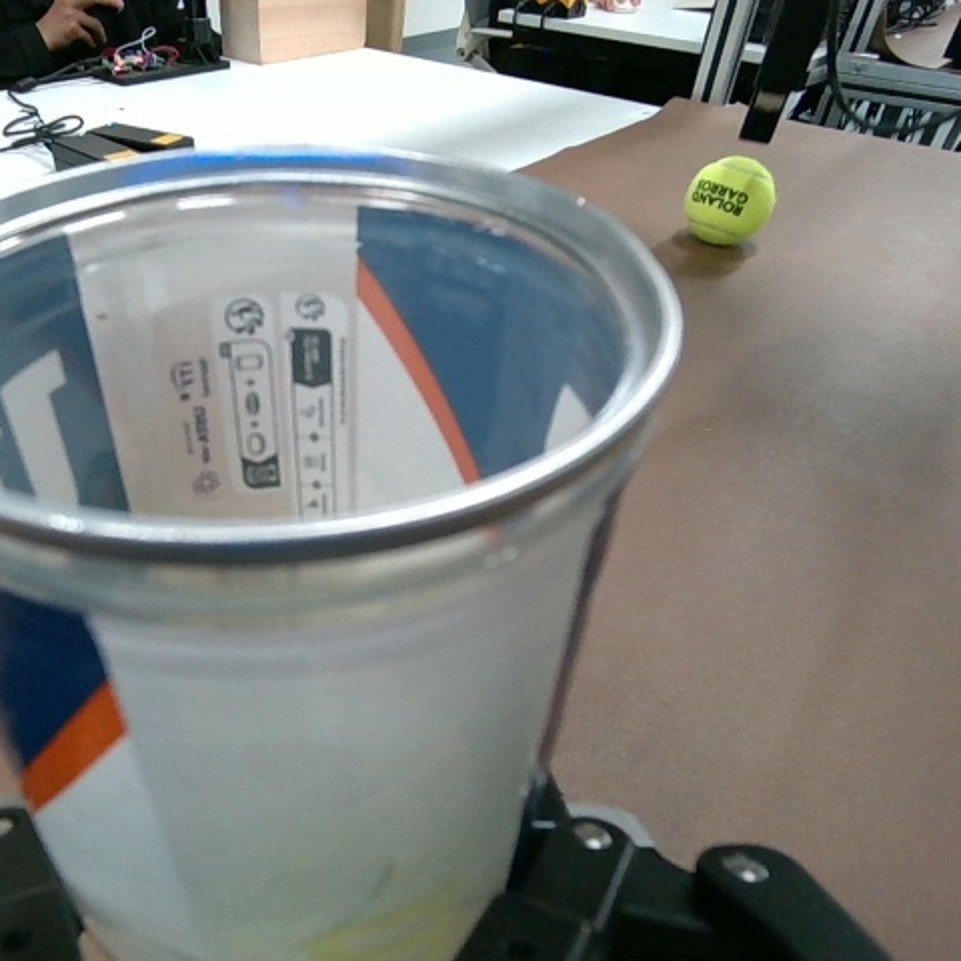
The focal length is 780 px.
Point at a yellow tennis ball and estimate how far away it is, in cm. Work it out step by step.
Pixel: (731, 191)
Edge pixels: (729, 157), (729, 245)
Size in pixels = 245 - 157 = 88 px
True size: about 7.2 cm
Depth = focal length * true size / size in pixels = 780 * 7.2 / 88 = 63.8 cm
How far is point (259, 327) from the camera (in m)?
0.15
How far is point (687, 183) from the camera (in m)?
0.81
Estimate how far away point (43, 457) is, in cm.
13.3
